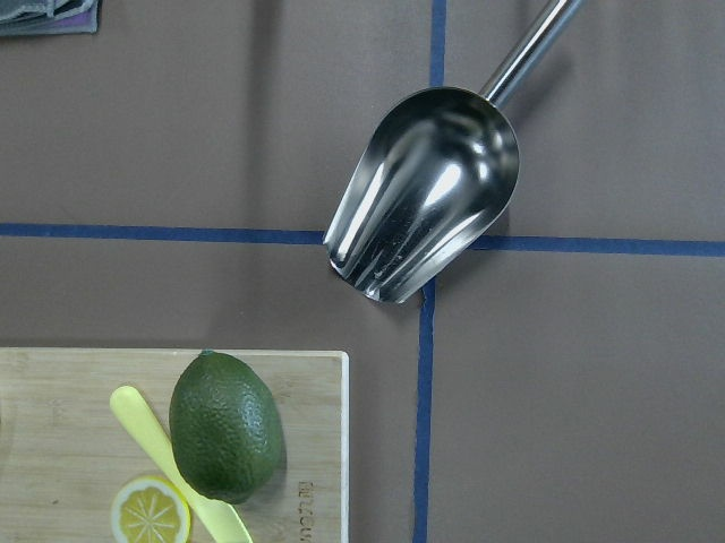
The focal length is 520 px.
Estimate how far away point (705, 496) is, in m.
0.345
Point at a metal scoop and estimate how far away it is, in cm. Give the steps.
Location: (436, 172)
Edge pixels: (394, 108), (518, 170)
Apparent size = sqrt((518 - 394)^2 + (170 - 108)^2) = 139 px
Real size: about 8.7 cm
Distance = focal length * real size / apparent size = 520 * 8.7 / 139 = 32.5 cm
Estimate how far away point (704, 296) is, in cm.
35.2
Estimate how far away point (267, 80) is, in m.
0.390
